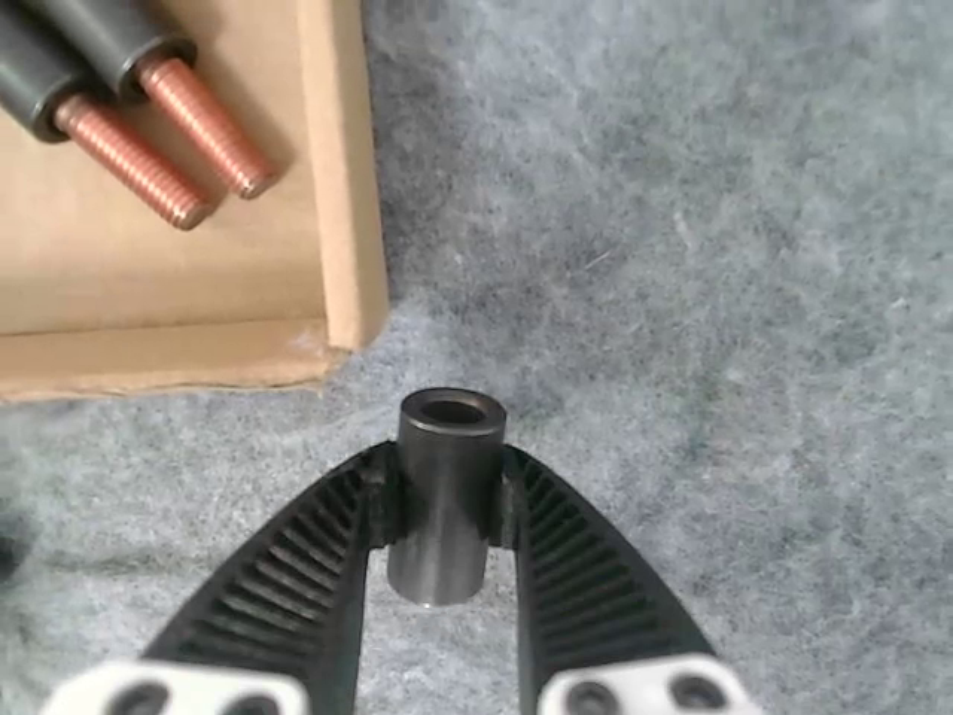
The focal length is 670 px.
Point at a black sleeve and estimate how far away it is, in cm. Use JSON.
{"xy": [447, 484], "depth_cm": 11.6}
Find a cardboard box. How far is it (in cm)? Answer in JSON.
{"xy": [343, 179], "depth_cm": 10.9}
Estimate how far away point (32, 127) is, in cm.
13.1
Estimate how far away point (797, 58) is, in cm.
13.5
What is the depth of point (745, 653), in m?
0.158
